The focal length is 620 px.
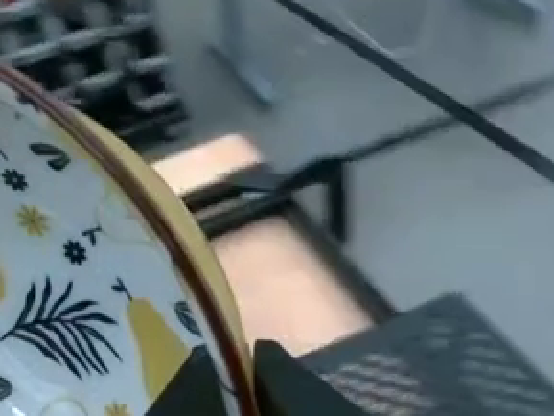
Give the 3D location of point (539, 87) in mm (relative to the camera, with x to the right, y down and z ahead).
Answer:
(875, -403, 2342)

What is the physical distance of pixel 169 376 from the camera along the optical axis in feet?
0.415

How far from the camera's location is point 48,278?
134mm

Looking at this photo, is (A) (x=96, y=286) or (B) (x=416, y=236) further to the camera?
(B) (x=416, y=236)

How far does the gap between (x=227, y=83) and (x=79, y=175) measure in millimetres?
2538

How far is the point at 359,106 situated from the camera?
2329 mm

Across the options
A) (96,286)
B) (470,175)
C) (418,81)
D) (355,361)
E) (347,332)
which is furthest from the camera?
(418,81)

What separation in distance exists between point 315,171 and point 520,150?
5.064 ft

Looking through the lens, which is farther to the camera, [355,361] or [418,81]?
[418,81]

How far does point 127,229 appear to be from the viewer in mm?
122

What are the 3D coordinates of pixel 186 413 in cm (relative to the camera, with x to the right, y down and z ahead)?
(-1.1, 2.5, 7.4)

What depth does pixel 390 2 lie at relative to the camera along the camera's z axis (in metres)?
3.004

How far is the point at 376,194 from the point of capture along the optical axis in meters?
1.998

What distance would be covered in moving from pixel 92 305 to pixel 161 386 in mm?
24

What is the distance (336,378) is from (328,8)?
9.373 ft

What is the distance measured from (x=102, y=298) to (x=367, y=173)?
198.8 centimetres

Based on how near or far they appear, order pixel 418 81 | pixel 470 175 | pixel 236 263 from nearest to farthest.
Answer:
pixel 236 263 → pixel 470 175 → pixel 418 81

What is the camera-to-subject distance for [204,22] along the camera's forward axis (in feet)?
10.245

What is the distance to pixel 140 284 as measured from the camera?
0.126 m

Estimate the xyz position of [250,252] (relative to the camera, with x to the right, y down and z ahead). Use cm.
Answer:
(-3.1, 4.8, 67.3)

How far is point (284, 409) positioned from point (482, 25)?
112.62 inches

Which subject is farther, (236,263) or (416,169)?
(416,169)

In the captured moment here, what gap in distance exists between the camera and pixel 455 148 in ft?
7.001
